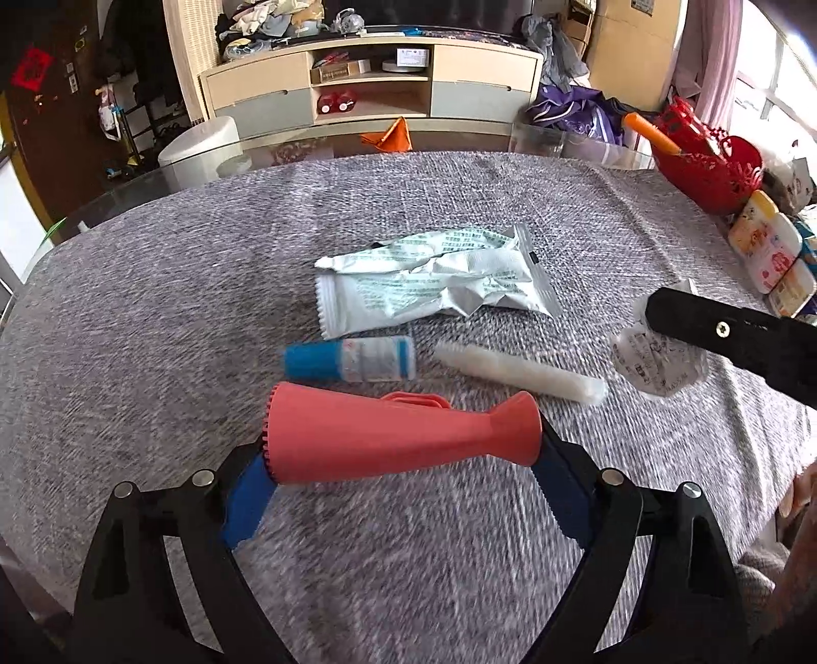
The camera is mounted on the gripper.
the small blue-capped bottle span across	18 mm
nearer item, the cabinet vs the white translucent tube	the white translucent tube
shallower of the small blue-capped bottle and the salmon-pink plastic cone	the salmon-pink plastic cone
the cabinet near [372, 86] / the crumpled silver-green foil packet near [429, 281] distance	1523 mm
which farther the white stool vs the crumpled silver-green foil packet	the white stool
